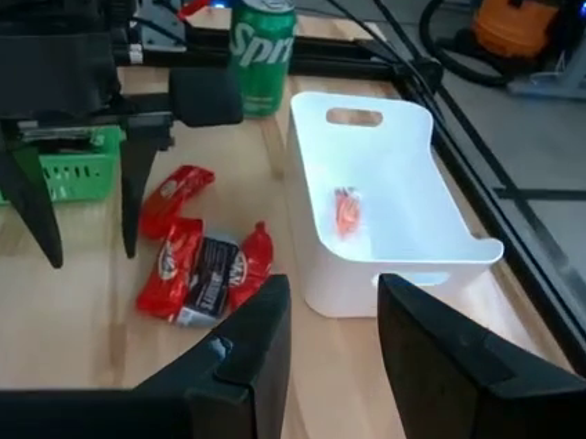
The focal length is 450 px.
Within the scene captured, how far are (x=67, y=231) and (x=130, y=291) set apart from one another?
0.256 ft

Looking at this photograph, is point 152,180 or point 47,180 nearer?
point 47,180

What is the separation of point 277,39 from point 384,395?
328 millimetres

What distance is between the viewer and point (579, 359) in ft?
1.142

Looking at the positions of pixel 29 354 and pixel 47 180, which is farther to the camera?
pixel 47 180

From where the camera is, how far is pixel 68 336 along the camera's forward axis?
0.977 feet

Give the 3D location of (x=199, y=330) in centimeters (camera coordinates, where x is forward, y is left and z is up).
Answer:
(31.7, 6.5, -7.8)

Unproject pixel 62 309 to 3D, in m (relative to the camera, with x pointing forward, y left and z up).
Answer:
(0.309, 0.157, -0.062)

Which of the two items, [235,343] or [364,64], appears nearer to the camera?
[235,343]

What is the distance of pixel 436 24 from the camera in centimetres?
293.3

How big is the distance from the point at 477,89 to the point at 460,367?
2766 millimetres

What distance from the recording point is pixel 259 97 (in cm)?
47.4

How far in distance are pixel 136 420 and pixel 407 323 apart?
0.061 m

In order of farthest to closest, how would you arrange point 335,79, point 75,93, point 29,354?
1. point 335,79
2. point 29,354
3. point 75,93

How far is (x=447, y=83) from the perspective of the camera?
2505mm

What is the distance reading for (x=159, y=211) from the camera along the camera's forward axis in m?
0.366

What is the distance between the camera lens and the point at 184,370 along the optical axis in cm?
6.2

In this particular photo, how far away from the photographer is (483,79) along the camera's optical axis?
2539 mm

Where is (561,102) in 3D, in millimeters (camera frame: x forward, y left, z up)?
(2603, -1584, 688)

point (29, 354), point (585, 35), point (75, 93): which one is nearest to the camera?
point (75, 93)

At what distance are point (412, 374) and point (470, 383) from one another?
0.021 meters

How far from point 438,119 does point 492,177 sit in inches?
62.63

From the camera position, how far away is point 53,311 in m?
0.307
